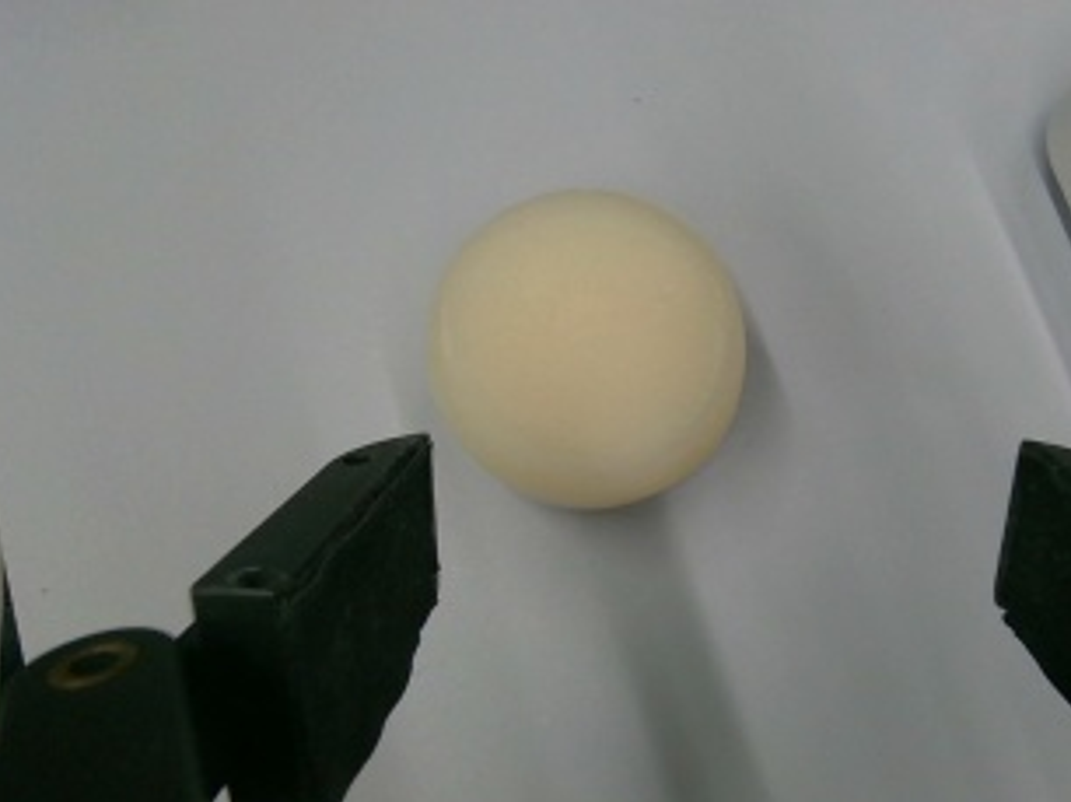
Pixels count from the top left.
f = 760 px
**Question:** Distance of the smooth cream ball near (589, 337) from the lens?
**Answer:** The camera is separated from the smooth cream ball near (589, 337) by 147 millimetres.

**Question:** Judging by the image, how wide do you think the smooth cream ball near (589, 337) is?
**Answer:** The smooth cream ball near (589, 337) has a width of 62 millimetres.

